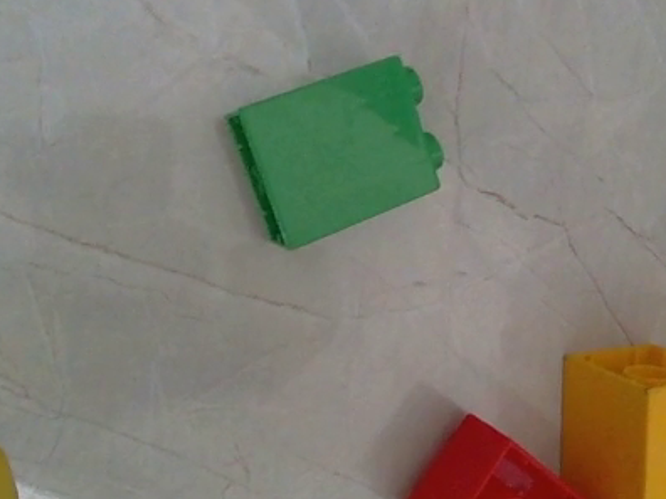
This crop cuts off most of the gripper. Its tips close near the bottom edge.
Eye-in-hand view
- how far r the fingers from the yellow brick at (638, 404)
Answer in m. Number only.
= 0.097
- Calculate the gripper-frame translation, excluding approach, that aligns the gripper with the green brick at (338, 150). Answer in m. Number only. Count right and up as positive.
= -0.001, 0.026
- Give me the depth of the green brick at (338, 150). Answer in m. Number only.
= 0.140
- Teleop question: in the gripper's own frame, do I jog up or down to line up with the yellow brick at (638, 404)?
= down
